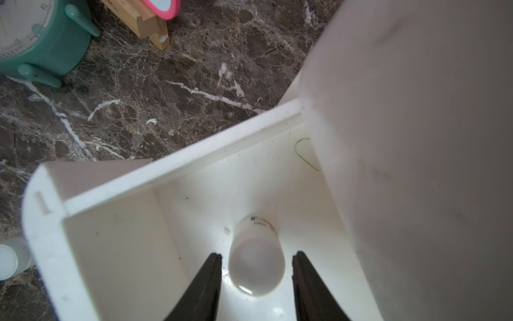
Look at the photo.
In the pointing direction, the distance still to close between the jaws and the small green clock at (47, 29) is 13.5 centimetres.
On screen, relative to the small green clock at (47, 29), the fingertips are lower.
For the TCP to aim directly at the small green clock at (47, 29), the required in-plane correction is 19.5 centimetres left and 11.6 centimetres up.
